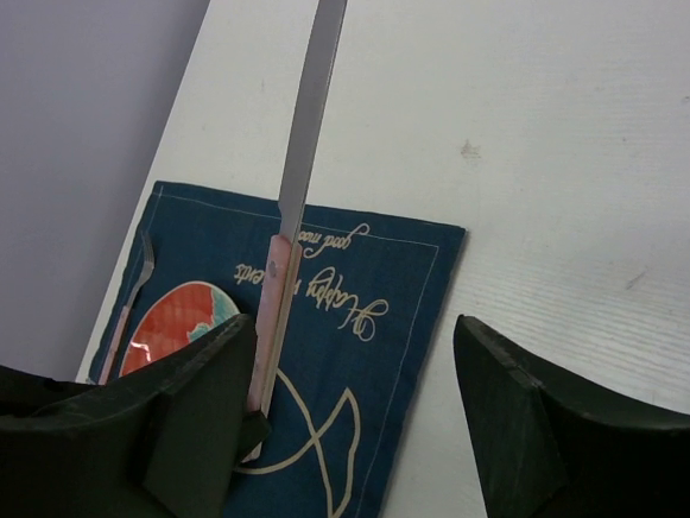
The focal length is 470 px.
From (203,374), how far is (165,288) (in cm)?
49.0

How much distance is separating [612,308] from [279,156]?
13.66 inches

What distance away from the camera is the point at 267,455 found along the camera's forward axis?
39.9 centimetres

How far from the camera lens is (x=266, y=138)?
0.517 m

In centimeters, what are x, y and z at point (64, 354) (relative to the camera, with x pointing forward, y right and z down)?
(66.2, -39.7, 13.5)

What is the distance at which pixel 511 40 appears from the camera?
365mm

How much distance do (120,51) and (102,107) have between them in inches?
3.21

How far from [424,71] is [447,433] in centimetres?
29.7

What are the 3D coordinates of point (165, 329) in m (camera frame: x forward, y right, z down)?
(0.511, -0.195, 0.077)

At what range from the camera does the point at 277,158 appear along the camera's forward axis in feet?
1.630

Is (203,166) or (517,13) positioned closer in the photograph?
(517,13)

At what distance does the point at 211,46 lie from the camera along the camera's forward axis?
2.112 ft

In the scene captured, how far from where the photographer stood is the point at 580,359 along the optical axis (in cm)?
27.9

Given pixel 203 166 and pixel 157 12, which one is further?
pixel 157 12

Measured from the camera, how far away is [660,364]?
0.254 m

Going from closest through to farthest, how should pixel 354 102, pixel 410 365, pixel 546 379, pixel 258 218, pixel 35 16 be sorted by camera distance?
pixel 546 379
pixel 410 365
pixel 354 102
pixel 258 218
pixel 35 16

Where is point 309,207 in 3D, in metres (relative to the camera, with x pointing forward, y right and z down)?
(0.448, -0.034, -0.049)

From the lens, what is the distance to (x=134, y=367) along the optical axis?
20.43 inches

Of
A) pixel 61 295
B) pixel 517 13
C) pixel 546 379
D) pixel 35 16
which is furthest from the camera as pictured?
pixel 61 295

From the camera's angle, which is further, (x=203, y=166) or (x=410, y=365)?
(x=203, y=166)

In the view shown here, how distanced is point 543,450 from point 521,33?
36.7cm

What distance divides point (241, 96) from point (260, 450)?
0.401 m

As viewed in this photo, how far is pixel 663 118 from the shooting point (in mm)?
286
